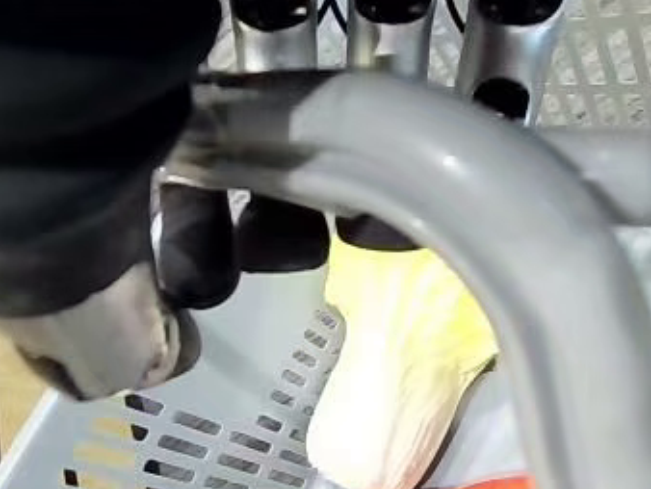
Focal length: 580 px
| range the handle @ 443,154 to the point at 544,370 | 3 cm |
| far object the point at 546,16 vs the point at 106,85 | the point at 546,16 |
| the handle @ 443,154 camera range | 7 cm |
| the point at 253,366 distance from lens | 32 cm |
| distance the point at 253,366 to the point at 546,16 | 25 cm |
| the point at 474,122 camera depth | 7 cm |
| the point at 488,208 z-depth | 7 cm |
